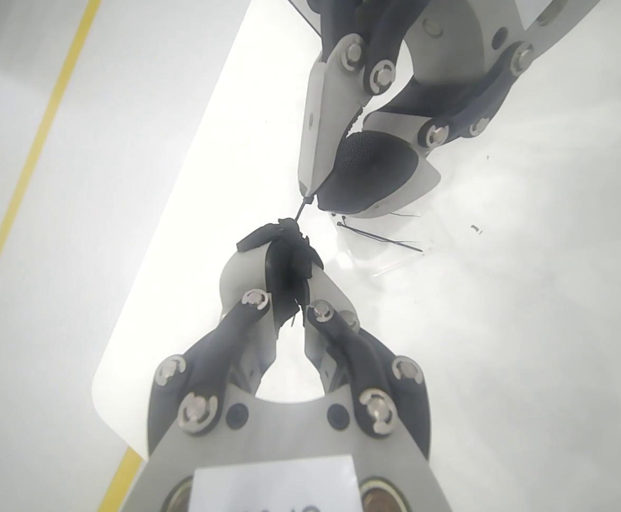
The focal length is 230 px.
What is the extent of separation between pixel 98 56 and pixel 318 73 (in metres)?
2.047

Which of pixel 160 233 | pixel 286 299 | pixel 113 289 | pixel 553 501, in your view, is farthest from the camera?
pixel 113 289

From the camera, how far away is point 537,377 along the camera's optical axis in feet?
0.837

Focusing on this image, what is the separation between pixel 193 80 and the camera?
1.119 m

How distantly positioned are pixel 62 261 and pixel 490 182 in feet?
6.271

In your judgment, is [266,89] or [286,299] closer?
[286,299]

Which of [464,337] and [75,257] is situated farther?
[75,257]

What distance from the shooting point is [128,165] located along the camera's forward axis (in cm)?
117.2

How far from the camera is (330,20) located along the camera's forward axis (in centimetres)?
7.3

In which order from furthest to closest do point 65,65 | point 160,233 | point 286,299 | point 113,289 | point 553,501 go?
point 65,65 > point 113,289 > point 160,233 > point 553,501 > point 286,299

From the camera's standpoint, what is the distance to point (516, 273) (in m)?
0.260

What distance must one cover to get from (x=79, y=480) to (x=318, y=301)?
201.1cm

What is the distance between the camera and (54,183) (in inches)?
50.37

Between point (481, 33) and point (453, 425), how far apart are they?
0.327m

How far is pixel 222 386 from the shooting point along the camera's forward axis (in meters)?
0.065

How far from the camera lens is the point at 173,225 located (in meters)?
0.352

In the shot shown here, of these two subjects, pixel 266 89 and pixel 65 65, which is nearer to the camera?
pixel 266 89

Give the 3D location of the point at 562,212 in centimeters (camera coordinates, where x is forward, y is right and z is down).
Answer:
(25.4, 24.6, -4.3)

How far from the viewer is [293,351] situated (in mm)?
305

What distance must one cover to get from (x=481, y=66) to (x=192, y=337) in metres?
0.392

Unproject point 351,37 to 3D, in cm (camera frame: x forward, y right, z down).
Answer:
(7.2, 1.2, -6.7)

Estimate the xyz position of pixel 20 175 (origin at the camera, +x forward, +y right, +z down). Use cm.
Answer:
(133.2, -185.5, -51.2)

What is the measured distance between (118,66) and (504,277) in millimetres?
1950
